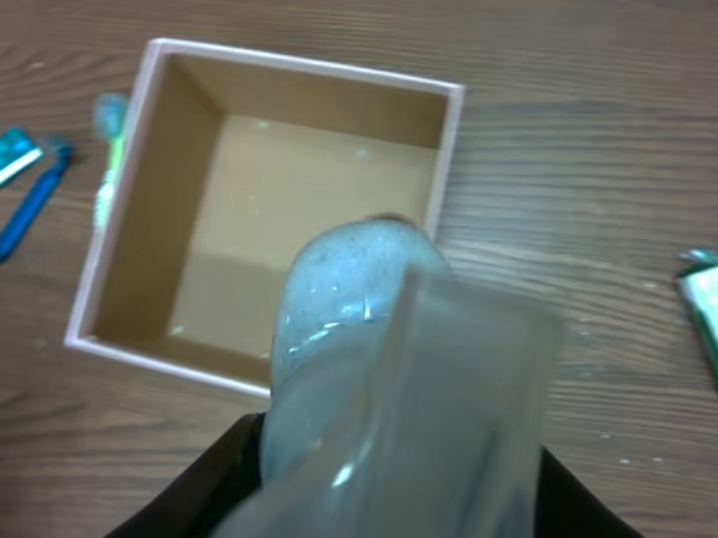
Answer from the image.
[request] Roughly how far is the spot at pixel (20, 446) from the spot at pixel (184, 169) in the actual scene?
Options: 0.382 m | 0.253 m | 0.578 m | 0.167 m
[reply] 0.253 m
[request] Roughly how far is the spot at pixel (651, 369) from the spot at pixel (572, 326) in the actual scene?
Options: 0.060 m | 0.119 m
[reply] 0.060 m
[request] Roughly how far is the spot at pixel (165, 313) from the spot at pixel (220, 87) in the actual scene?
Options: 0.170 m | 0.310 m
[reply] 0.170 m
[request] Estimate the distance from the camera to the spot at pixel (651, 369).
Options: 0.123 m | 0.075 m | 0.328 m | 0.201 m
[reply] 0.328 m
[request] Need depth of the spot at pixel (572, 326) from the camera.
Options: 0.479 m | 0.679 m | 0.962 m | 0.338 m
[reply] 0.338 m
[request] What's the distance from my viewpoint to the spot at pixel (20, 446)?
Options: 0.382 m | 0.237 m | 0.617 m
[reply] 0.382 m
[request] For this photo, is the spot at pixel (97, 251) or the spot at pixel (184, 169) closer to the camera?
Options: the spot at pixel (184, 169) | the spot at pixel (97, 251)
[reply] the spot at pixel (97, 251)
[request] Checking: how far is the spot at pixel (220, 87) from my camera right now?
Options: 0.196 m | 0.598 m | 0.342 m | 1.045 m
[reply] 0.342 m
